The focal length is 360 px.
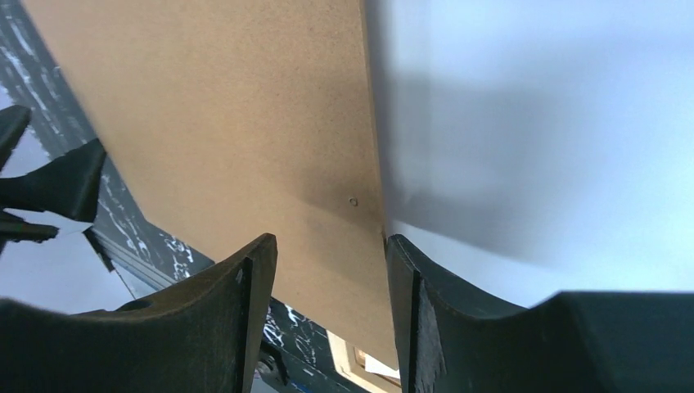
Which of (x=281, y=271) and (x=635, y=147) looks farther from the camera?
(x=281, y=271)

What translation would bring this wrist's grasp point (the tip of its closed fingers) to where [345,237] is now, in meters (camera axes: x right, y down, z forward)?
(0.007, 0.000, 0.018)

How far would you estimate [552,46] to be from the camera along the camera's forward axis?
10.1cm

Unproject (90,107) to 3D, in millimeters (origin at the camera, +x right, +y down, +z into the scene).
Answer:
(-208, -75, 284)

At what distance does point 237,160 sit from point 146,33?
0.08 metres

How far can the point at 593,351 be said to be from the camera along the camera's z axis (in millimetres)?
31

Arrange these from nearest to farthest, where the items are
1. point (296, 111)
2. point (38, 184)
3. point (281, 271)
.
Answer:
point (296, 111) → point (281, 271) → point (38, 184)

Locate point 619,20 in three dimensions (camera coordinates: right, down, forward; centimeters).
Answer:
(7.0, -4.6, 9.0)

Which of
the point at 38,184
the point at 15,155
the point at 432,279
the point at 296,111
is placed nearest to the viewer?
the point at 432,279

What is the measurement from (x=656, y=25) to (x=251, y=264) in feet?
0.41

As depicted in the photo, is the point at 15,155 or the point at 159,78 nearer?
the point at 159,78

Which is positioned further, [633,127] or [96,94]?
[96,94]

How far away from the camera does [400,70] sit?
0.13 metres

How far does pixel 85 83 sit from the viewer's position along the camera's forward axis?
0.26m

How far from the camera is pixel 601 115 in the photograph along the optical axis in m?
0.10

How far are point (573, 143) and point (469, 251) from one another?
0.211 ft

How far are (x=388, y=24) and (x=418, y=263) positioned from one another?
0.267 feet

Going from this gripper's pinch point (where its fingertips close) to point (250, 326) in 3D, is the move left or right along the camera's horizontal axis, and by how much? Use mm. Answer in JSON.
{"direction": "left", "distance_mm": 21}

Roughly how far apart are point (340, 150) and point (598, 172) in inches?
3.47

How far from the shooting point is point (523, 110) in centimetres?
11.5

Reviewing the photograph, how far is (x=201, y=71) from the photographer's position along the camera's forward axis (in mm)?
167

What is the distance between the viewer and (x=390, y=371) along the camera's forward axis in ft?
0.77

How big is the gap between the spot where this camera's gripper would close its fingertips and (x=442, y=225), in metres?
0.05

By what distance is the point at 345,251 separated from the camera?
174 millimetres

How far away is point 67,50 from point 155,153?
0.334ft

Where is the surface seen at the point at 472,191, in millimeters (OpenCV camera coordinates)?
(50, -4, 141)

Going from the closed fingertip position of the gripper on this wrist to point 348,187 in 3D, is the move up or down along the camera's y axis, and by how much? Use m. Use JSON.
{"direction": "up", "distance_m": 0.023}
